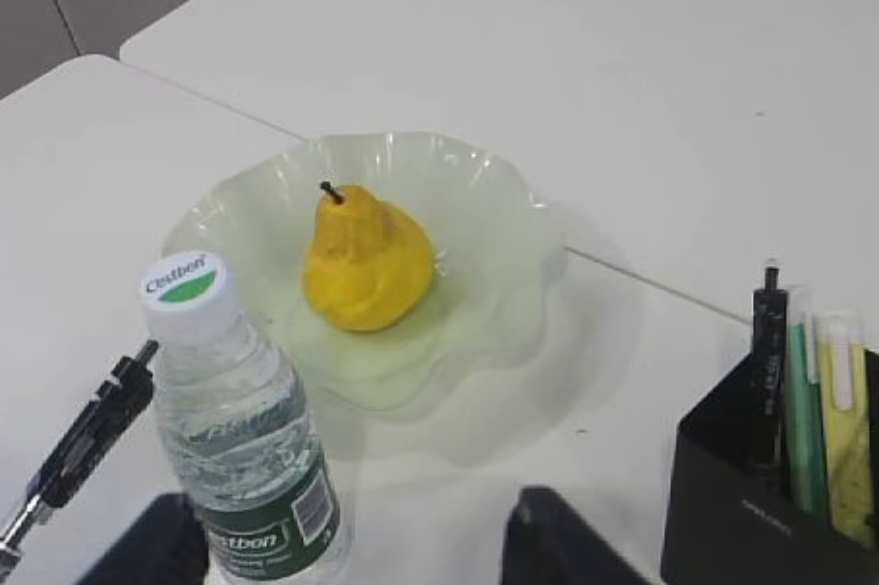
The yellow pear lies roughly fifteen inches from the fingertips.
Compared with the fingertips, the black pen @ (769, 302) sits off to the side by six inches right.
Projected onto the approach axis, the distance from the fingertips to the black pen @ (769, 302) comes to eight inches.
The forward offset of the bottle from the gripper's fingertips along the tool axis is eight inches.
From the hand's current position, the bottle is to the left.
